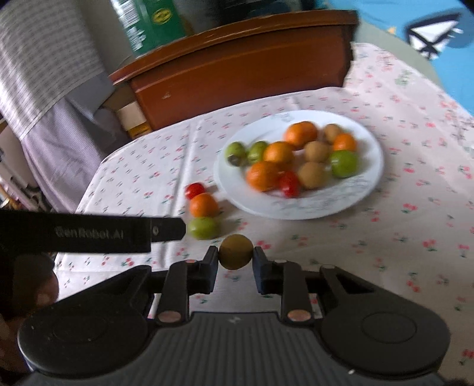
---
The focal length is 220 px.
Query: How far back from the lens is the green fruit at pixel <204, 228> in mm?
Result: Close to 208 millimetres.
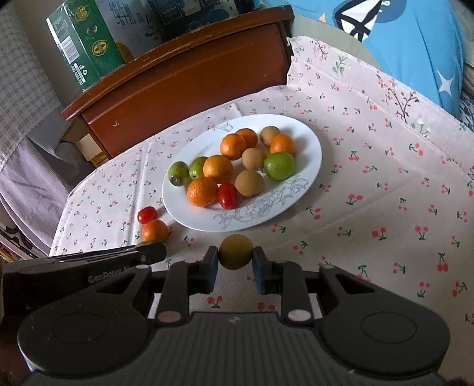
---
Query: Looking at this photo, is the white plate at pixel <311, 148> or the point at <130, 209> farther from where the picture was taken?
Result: Looks like the point at <130, 209>.
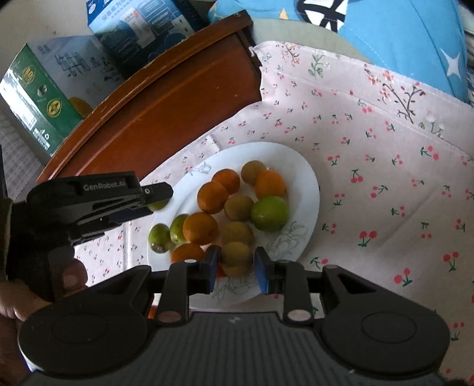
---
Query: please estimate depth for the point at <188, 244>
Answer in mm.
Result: Approximately 195 millimetres.
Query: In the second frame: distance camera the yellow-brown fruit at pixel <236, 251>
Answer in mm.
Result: That's 134 millimetres.
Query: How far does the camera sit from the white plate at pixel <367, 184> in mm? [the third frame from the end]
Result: About 190 millimetres.
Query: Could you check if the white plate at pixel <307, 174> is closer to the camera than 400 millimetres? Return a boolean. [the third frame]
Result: true
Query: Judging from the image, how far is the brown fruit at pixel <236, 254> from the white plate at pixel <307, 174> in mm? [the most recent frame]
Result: Best guess: 111 millimetres.
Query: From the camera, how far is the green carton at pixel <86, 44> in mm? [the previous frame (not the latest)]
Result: 252 millimetres from the camera.
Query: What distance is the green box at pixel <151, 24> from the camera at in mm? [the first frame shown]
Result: About 275 millimetres.
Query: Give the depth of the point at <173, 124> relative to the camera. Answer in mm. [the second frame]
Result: I'd estimate 420 millimetres.
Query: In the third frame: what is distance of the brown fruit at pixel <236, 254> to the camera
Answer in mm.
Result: The brown fruit at pixel <236, 254> sits about 135 millimetres away.
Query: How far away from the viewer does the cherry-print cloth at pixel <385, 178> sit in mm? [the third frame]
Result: It's 167 millimetres away.
